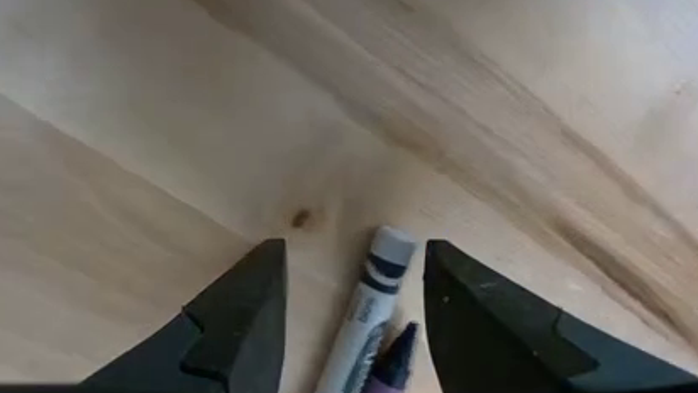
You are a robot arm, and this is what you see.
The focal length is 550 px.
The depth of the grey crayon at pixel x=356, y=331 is 4.6 inches.
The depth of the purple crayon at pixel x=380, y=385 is 4.7 inches.
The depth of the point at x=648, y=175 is 5.4 inches.
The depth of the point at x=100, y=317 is 4.1 inches.
